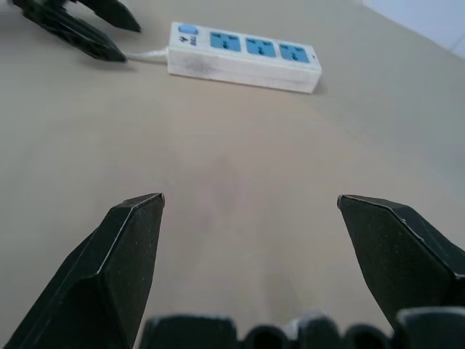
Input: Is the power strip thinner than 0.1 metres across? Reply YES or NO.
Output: YES
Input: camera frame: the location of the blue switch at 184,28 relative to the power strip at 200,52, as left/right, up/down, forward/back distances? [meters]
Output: left: 0.018 / up: 0.030 / forward: 0.009
